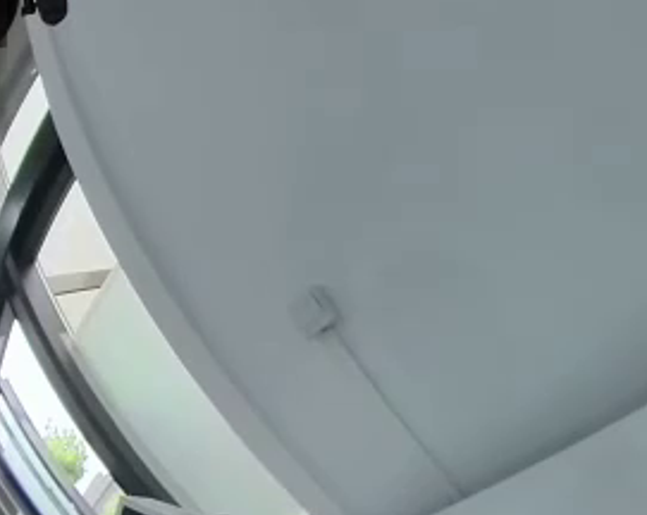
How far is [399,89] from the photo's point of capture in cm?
71.4

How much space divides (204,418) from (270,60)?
1.10 meters

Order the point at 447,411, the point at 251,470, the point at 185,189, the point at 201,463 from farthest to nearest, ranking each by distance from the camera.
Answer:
the point at 201,463, the point at 251,470, the point at 185,189, the point at 447,411

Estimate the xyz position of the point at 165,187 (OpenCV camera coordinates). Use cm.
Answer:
(-37.4, -17.3, 93.8)

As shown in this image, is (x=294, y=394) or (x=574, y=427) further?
(x=294, y=394)

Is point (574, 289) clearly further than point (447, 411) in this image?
No

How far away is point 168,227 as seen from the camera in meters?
0.93

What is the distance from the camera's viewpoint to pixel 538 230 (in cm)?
59.9

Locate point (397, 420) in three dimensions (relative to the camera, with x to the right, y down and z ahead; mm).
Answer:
(138, 336, 701)

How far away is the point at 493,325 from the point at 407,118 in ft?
1.42

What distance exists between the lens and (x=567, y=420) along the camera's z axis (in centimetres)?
55.3

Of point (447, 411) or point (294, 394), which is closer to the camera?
point (447, 411)

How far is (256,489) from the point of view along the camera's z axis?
120.5 cm

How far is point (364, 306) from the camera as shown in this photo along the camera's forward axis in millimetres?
733

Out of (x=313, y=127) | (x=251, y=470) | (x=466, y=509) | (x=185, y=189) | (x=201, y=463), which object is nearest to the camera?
(x=466, y=509)

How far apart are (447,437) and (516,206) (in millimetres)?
492

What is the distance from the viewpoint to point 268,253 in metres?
0.82

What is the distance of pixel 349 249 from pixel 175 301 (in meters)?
0.45

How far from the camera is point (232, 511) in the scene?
1284mm

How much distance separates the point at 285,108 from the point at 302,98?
0.04m

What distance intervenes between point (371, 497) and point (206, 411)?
2.430 feet

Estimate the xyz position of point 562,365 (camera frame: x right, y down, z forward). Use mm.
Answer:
(446, 192, 566)

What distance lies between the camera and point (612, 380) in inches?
20.44
